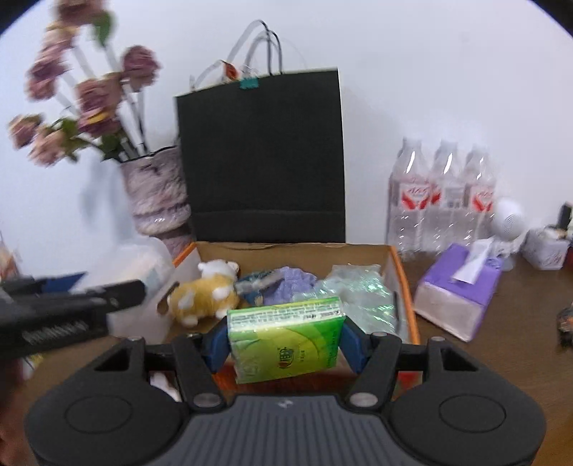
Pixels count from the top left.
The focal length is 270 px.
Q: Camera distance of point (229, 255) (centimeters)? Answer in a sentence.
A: The camera is 44.6 centimetres from point (229, 255).
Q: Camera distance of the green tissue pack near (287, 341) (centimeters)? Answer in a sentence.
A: The camera is 11.8 centimetres from the green tissue pack near (287, 341).
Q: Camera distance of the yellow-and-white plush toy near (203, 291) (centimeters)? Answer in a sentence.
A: The camera is 35.3 centimetres from the yellow-and-white plush toy near (203, 291).
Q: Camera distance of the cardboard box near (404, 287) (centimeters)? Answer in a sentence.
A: The camera is 29.2 centimetres from the cardboard box near (404, 287).
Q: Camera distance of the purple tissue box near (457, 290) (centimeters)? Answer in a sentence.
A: The camera is 28.1 centimetres from the purple tissue box near (457, 290).
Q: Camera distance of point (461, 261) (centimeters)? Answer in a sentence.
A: The camera is 32.7 centimetres from point (461, 261).
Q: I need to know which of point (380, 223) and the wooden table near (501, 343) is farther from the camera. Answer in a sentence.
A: Point (380, 223) sits farther back.
